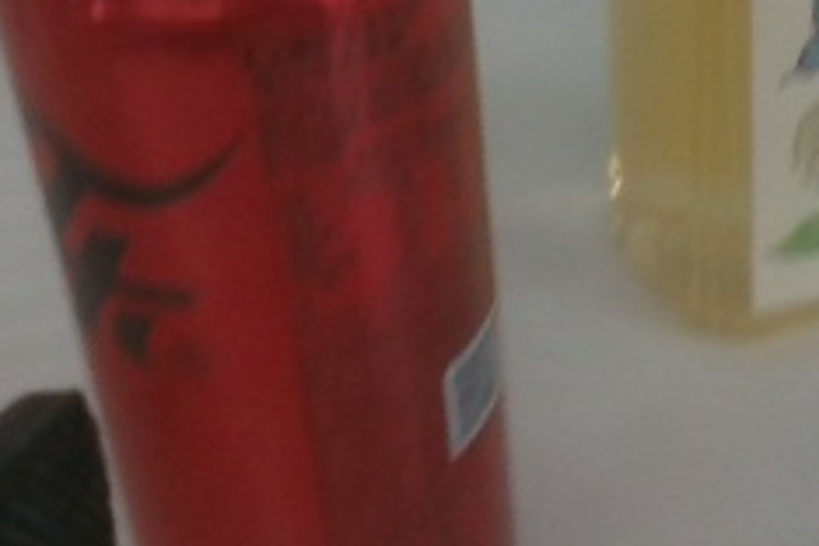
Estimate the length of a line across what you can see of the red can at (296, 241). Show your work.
Real span ~ 5.2 cm
Edges: (66, 262), (488, 225)
Apparent span = sqrt((488 - 66)**2 + (262 - 225)**2) = 424 px
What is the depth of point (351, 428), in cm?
20.0
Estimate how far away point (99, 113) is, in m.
0.171
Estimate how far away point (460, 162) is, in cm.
19.8
